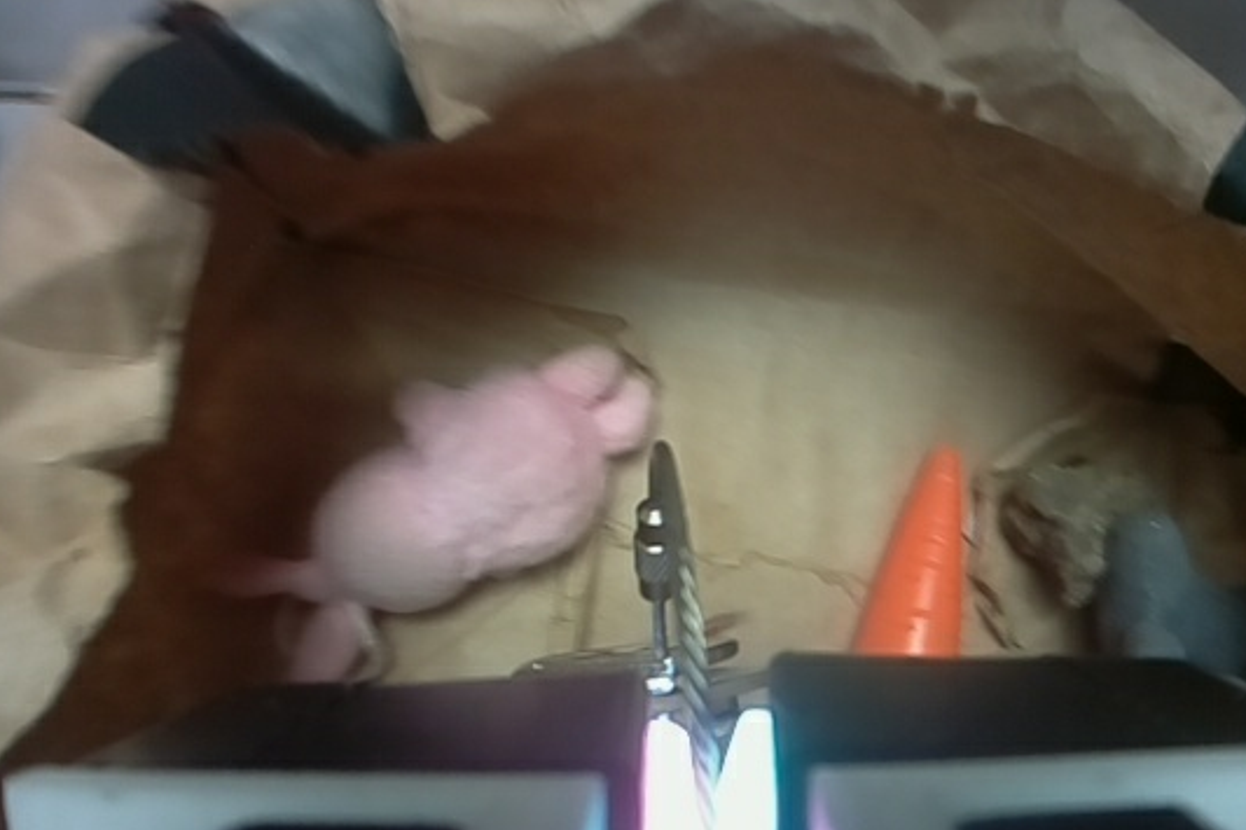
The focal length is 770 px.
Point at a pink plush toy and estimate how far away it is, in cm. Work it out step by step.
Position in the image: (492, 487)
Edge pixels: (269, 593), (642, 379)
Span in pixels = √((642 - 269)² + (593 - 379)²) = 430 px
Physical span ≈ 9.7 cm
Distance = focal length · physical span / span in pixels = 770 · 9.7 / 430 = 17.4 cm
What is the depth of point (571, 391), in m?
0.174
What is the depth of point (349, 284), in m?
0.197
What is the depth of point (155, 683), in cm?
17.0
